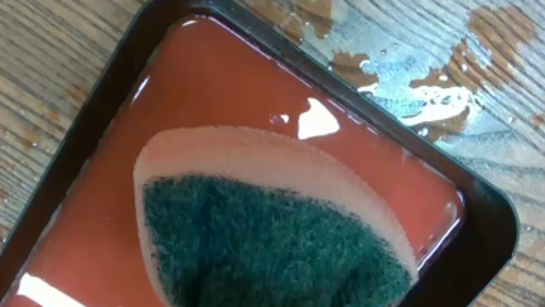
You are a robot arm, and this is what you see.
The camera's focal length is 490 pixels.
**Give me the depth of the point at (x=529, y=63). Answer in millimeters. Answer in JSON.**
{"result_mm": 241}

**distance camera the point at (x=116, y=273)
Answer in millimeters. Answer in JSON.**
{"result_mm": 249}

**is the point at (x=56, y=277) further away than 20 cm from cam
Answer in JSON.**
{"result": true}

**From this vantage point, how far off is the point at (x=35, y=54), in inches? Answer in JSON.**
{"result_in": 9.0}

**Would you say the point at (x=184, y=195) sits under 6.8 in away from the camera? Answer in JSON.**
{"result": true}

